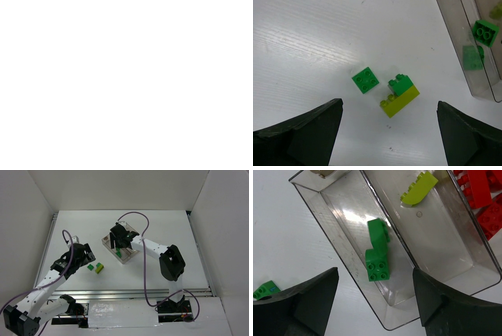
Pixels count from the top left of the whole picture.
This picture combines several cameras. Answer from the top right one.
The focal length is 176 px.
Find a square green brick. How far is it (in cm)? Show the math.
Location: (365, 80)
Opposite edges: (357, 86), (374, 74)
Apparent size = sqrt((374 - 357)^2 + (86 - 74)^2) = 21 px
True size: about 3.1 cm
Depth = focal length * true size / apparent size = 176 * 3.1 / 21 = 26.0 cm
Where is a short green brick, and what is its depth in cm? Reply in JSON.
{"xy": [400, 84], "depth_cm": 27.5}
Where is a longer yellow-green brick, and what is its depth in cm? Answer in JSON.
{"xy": [403, 100], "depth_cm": 27.8}
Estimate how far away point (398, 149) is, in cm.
31.6
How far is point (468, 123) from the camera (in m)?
0.092
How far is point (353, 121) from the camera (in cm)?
28.9
